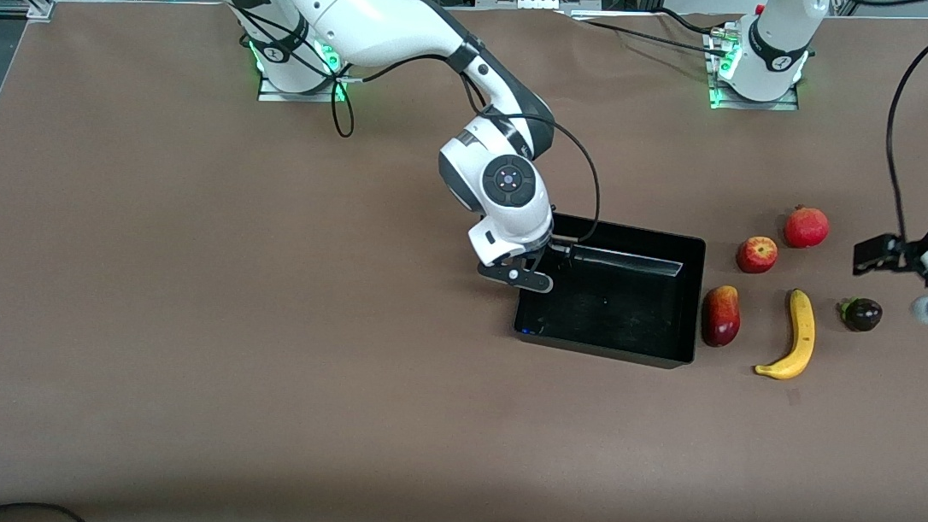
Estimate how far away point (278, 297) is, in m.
1.10
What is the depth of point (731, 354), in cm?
107.0
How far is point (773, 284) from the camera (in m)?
1.12
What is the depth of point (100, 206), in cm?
117.1
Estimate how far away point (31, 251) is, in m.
1.14
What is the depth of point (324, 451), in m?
1.01
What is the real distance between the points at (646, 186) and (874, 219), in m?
0.48
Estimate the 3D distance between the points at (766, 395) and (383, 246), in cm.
80.2
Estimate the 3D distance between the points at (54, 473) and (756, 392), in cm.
128.7
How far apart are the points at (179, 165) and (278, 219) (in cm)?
26.8
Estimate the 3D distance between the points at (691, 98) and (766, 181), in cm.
25.3
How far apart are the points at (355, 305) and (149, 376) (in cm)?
40.2
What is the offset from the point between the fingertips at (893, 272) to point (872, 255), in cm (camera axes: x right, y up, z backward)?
-7.4, 1.8, 7.4
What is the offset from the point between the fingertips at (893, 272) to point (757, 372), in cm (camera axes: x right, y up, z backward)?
-2.7, -17.7, -34.7
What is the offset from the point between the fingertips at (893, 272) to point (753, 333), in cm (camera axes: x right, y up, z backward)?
-2.4, -10.6, -37.5
